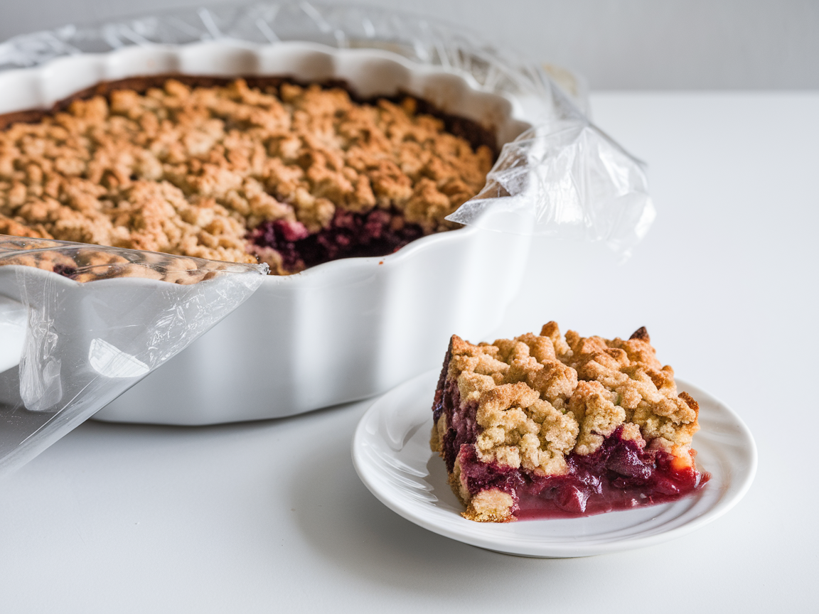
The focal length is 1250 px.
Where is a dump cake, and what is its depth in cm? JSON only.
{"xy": [561, 427], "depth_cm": 51.7}
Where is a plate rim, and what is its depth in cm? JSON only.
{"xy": [540, 546], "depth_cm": 48.5}
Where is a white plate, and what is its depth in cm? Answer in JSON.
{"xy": [441, 509], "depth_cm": 51.9}
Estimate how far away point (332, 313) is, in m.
0.58
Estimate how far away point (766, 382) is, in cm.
64.7
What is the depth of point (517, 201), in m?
0.61
